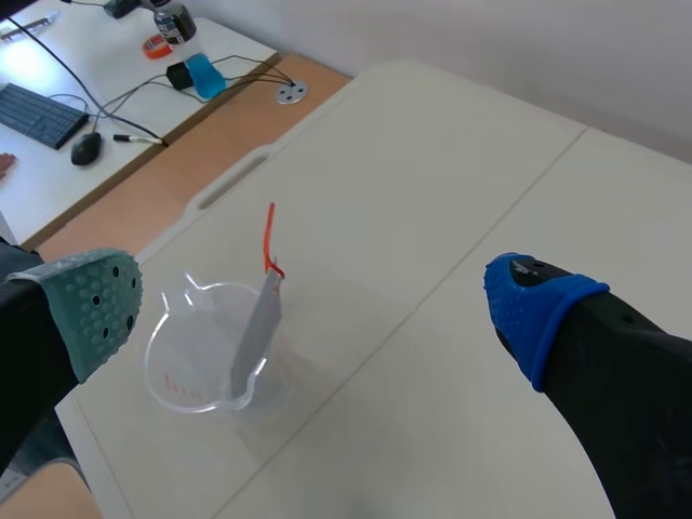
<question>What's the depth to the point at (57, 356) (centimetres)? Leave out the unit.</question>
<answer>8.5</answer>
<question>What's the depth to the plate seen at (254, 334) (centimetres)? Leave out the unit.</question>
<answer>26.2</answer>
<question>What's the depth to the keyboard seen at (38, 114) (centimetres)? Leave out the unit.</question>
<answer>105.2</answer>
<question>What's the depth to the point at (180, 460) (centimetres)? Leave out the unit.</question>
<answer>33.0</answer>
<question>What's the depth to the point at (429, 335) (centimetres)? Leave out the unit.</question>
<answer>33.9</answer>
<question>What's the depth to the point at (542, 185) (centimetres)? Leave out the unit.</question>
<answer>38.9</answer>
